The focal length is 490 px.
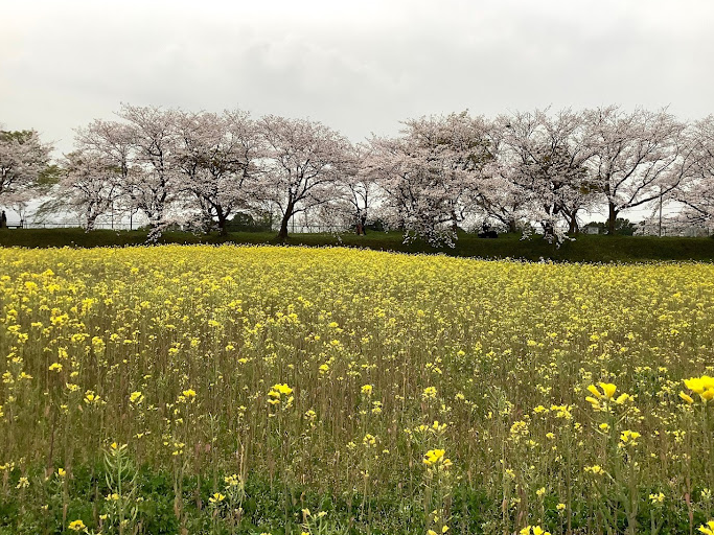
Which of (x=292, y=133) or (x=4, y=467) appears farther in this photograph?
(x=292, y=133)

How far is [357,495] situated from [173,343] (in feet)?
14.1

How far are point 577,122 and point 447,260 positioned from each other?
25.0 metres

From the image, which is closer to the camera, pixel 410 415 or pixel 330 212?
pixel 410 415

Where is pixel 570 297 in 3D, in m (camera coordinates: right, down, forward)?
(5.92, 0.82, 13.47)

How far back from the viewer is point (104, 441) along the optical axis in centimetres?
458

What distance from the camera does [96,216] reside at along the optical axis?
1619 inches

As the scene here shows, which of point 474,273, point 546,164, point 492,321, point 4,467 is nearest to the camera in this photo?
point 4,467

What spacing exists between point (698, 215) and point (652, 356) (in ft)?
130

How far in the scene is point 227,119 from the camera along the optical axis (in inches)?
1679

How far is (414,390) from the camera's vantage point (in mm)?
6244

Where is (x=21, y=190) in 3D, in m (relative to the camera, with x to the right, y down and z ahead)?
(-31.94, -7.33, 46.14)

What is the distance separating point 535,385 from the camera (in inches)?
261

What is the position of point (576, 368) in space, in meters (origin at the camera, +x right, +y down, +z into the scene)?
(3.26, 1.50, 7.22)

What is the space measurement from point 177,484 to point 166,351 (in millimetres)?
3741

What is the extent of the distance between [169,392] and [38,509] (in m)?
2.43

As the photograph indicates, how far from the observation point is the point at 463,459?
4.72 meters

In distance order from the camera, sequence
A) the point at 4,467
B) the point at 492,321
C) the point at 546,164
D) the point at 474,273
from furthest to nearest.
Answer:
the point at 546,164
the point at 474,273
the point at 492,321
the point at 4,467

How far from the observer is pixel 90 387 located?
579cm

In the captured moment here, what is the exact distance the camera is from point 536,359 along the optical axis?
747 cm

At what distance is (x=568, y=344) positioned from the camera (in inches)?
309

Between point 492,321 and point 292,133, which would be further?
point 292,133

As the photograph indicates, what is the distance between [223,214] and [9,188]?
22471mm
